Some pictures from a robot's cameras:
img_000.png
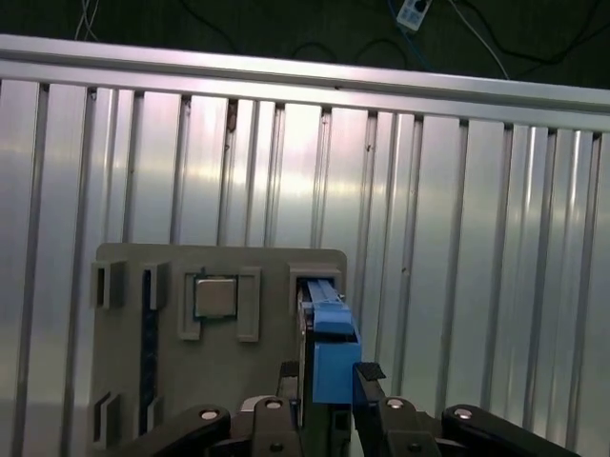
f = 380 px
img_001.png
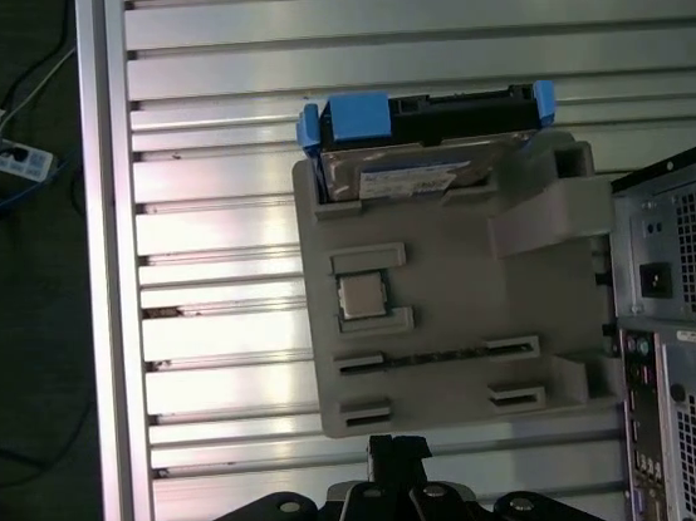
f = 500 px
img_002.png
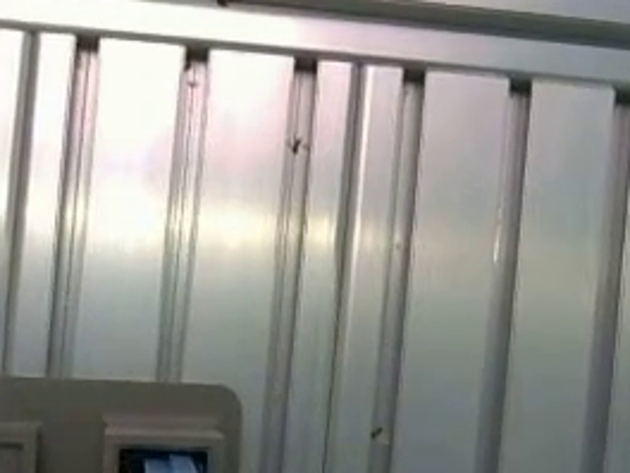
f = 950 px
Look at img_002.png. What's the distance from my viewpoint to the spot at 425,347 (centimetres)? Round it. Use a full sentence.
The spot at 425,347 sits 35 cm from the camera.
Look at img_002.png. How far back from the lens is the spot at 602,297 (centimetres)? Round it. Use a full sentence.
The camera depth at the spot at 602,297 is 37 cm.
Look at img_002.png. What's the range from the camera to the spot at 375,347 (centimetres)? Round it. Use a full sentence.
The camera is separated from the spot at 375,347 by 35 cm.
